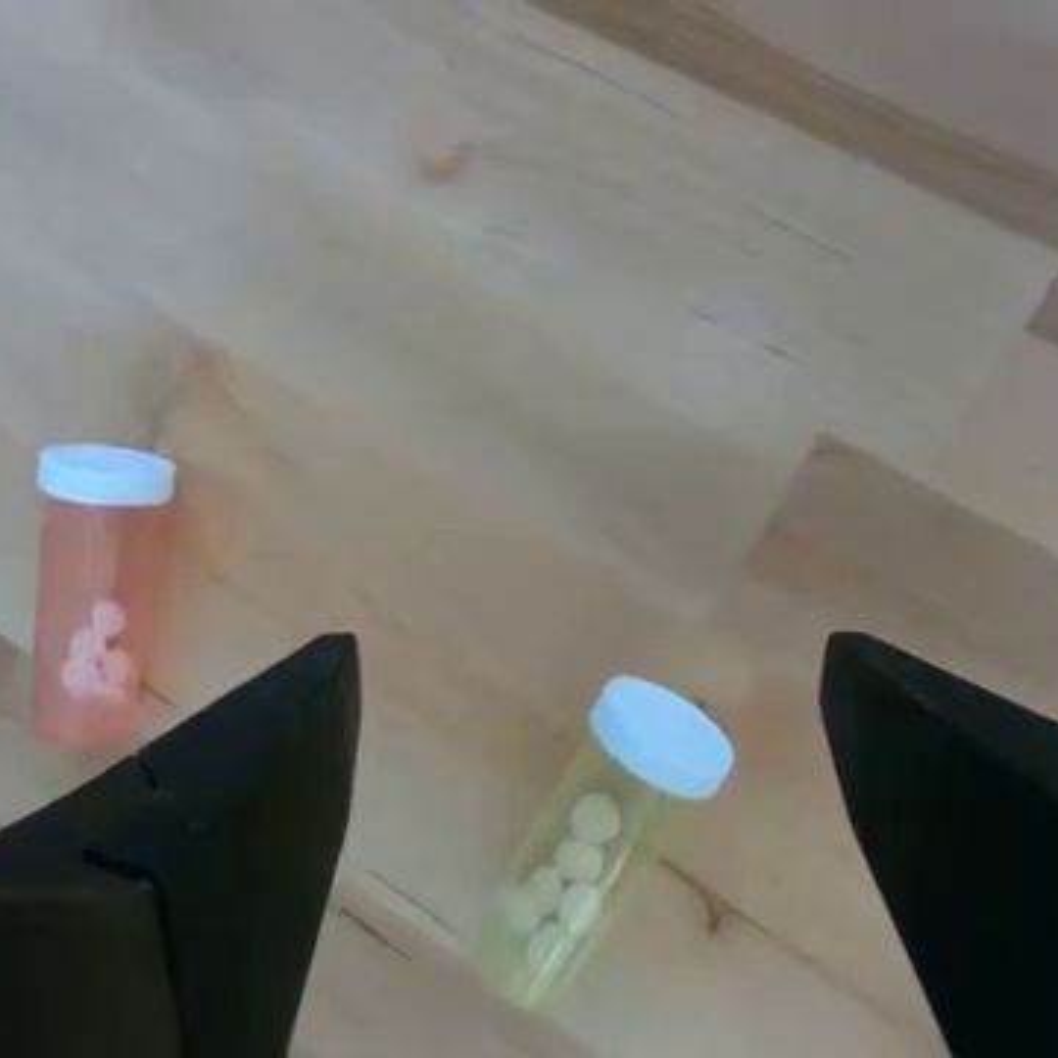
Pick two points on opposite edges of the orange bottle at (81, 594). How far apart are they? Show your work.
True size: about 2.6 cm
Edges: (37, 594), (160, 596)
Apparent size = sqrt((160 - 37)^2 + (596 - 594)^2) = 123 px
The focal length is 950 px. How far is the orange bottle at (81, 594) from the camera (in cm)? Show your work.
Depth = focal length * true size / apparent size = 950 * 2.6 / 123 = 20.1 cm
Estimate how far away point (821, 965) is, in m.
0.182
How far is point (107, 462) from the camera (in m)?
0.197
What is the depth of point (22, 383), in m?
0.220
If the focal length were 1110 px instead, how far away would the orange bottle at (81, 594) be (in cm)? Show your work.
Depth = focal length * true size / apparent size = 1110 * 2.6 / 123 = 23.5 cm
